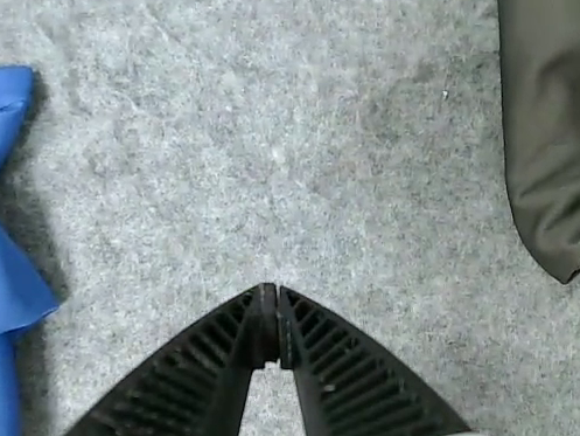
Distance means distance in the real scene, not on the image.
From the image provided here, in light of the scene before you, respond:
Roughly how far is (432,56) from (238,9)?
8.8 cm

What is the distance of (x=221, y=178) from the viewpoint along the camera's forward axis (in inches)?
9.21

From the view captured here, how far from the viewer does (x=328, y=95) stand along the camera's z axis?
233 millimetres

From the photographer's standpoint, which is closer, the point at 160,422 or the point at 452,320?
the point at 160,422

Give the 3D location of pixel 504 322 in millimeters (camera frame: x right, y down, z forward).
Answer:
(94, 45, 233)

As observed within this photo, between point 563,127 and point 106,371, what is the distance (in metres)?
0.225

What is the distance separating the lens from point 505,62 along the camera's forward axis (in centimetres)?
22.8

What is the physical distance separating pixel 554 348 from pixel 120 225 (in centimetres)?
19.8

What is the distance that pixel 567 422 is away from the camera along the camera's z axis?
232 mm

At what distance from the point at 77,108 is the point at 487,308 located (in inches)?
7.87

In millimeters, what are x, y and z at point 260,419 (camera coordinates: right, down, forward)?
(-13, 88, 236)

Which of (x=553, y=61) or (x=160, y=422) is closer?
(x=160, y=422)

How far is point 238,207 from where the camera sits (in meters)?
0.234

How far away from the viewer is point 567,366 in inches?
9.14

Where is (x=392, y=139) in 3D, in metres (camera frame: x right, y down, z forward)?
(0.045, -0.034, 0.233)

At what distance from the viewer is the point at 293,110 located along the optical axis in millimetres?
233

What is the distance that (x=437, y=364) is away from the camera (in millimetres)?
233

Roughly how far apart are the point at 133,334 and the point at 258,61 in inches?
5.22

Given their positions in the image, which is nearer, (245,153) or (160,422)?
(160,422)

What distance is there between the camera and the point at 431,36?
0.763 feet

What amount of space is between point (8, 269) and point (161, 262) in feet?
0.193
